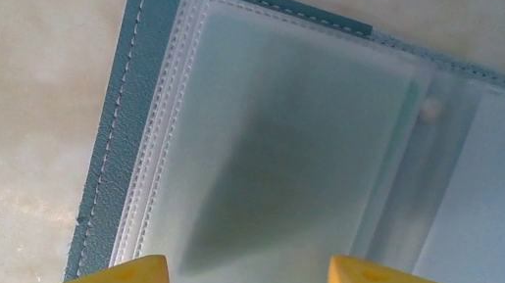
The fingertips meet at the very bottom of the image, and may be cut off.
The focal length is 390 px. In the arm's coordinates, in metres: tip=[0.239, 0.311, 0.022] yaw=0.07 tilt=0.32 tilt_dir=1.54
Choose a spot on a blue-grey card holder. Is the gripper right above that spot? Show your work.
Blue-grey card holder: at (277, 137)
Going straight down, the gripper lands at: (248, 263)
Offset right in the image ≈ 0.007 m
Offset up in the image ≈ 0.033 m
Image right, in the arm's axes = (cos(yaw), sin(yaw)) = (cos(0.07), sin(0.07)) = (0.998, 0.070)
Image up, in the arm's axes = (-sin(yaw), cos(yaw)) = (-0.070, 0.998)
Move = offset right × image right + offset up × image up = 0.007 × (0.998, 0.070) + 0.033 × (-0.070, 0.998) = (0.005, 0.033) m
Target = tip + move = (0.239, 0.311) + (0.005, 0.033) = (0.244, 0.344) m
Length of the move = √(0.005² + 0.033²) = 0.033 m
Lined up (within 0.02 m)? 0.033 ≥ 0.02, so no
